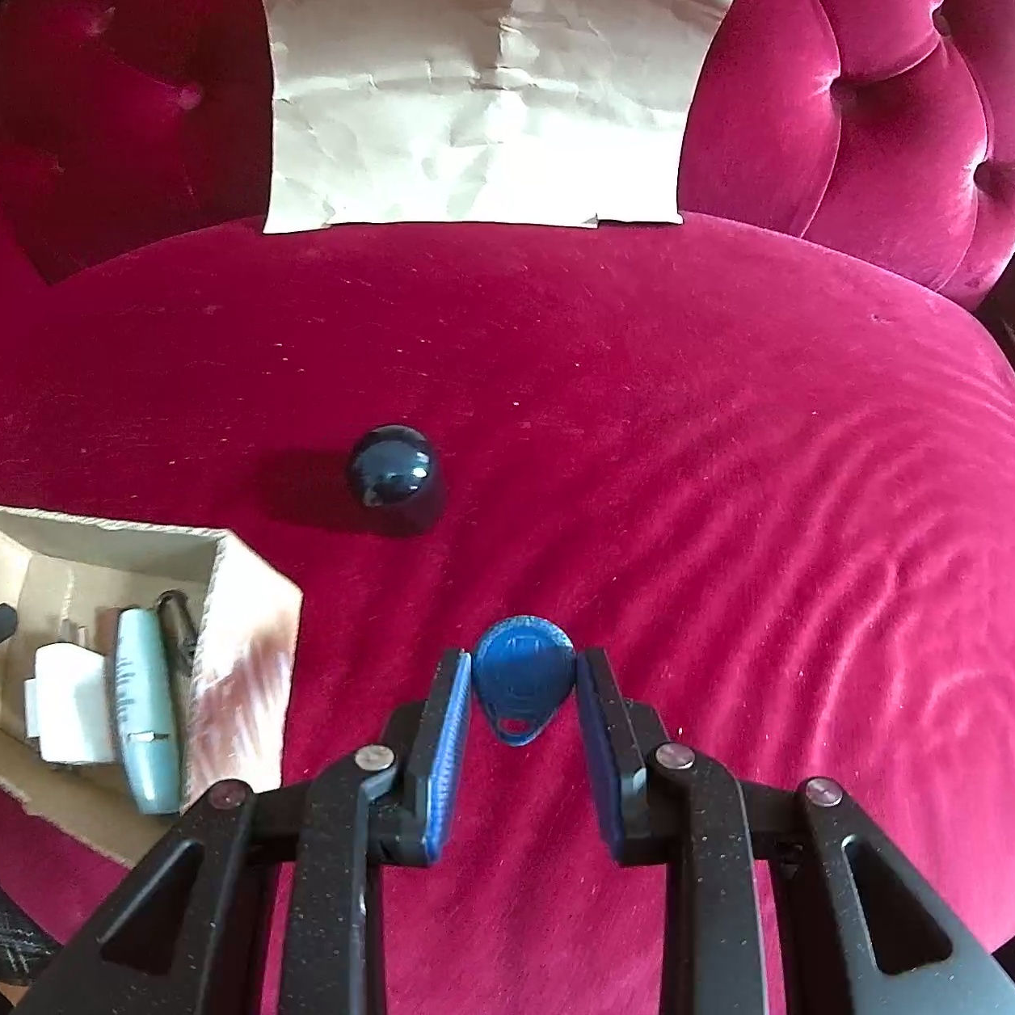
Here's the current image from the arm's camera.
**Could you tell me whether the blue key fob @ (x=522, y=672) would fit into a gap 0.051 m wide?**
yes

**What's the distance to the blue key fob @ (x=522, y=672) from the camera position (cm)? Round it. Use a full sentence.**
The z-distance from the camera to the blue key fob @ (x=522, y=672) is 12 cm.

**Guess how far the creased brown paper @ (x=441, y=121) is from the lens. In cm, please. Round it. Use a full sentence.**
Measured from the camera, the creased brown paper @ (x=441, y=121) is 26 cm away.

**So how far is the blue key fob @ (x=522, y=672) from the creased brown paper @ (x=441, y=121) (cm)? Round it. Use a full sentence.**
The distance separating the blue key fob @ (x=522, y=672) and the creased brown paper @ (x=441, y=121) is roughly 36 cm.

